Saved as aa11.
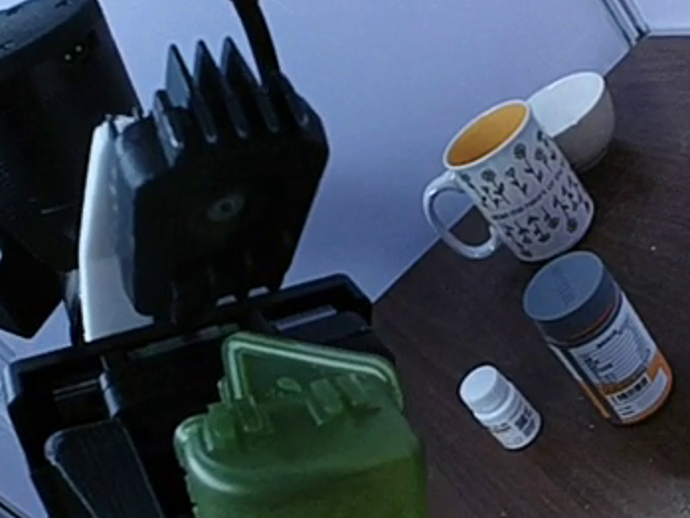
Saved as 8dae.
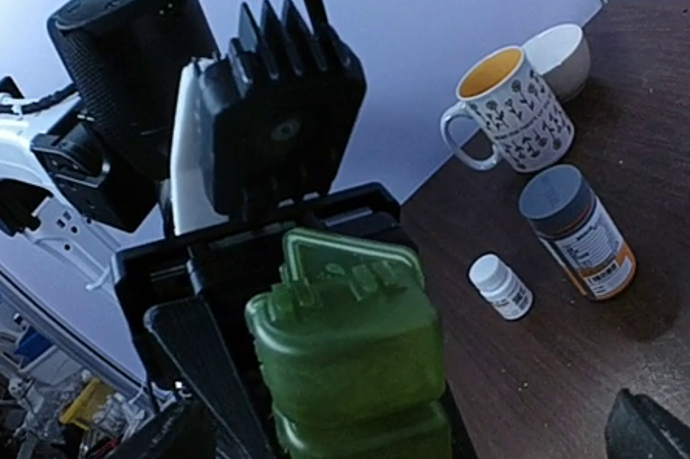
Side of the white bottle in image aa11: right.
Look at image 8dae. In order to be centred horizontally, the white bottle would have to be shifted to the left.
